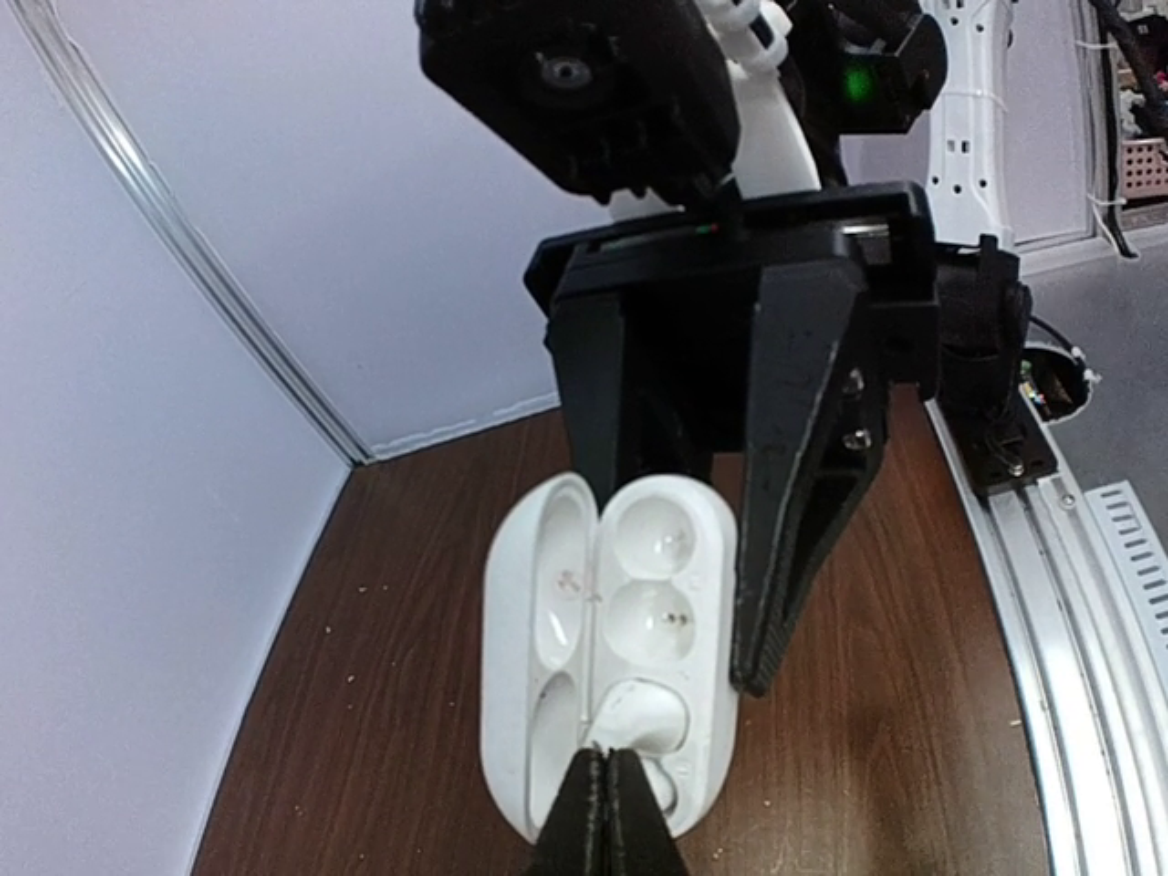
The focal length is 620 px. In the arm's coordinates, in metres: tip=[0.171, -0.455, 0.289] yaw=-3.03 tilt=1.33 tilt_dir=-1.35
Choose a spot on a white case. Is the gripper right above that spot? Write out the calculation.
White case: at (610, 610)
Spot straight below the gripper: (607, 775)
Offset right in the picture ≈ 0.007 m
Offset up in the picture ≈ 0.024 m
Picture right, in the arm's axes = (cos(yaw), sin(yaw)) = (cos(-3.03), sin(-3.03)) = (-0.994, -0.111)
Picture up, in the arm's axes = (-sin(yaw), cos(yaw)) = (0.111, -0.994)
Move = offset right × picture right + offset up × picture up = 0.007 × (-0.994, -0.111) + 0.024 × (0.111, -0.994) = (-0.004, -0.025) m
Goal = tip + move = (0.171, -0.455) + (-0.004, -0.025) = (0.167, -0.480) m
Distance to move = √((-0.004)² + (-0.025)²) = 0.025 m
Lined up (within 0.02 m)? 0.025 ≥ 0.02, so no
